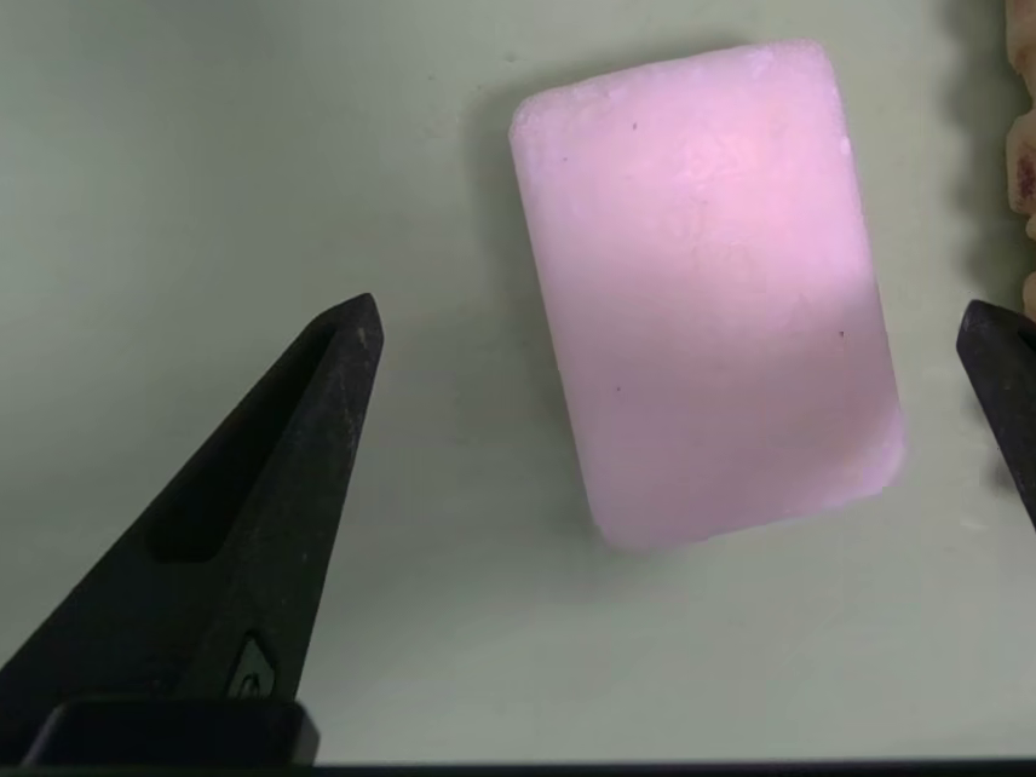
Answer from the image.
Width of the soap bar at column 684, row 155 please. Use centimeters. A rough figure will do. I'd say 6 centimeters.
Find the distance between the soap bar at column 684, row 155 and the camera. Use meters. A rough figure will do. Somewhere near 0.13 meters.
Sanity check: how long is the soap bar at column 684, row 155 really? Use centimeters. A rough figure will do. About 8 centimeters, I think.
